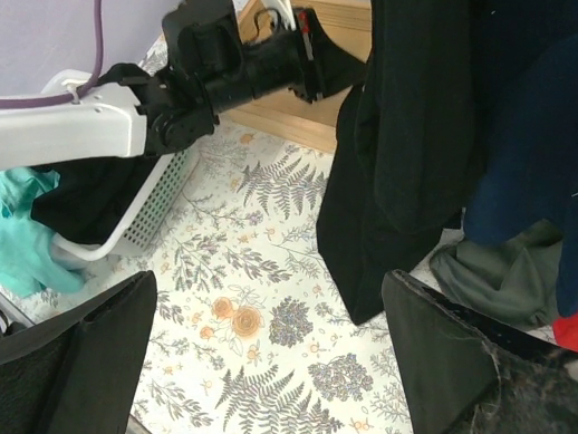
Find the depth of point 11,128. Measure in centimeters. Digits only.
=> 33.8
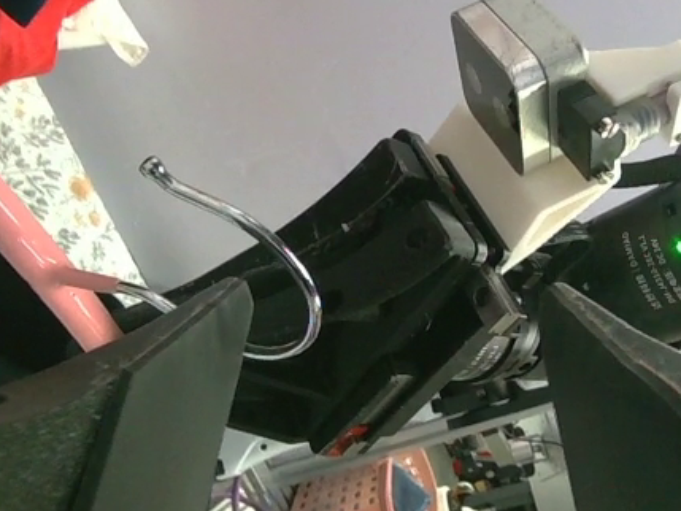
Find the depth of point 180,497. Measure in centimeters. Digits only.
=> 11.3
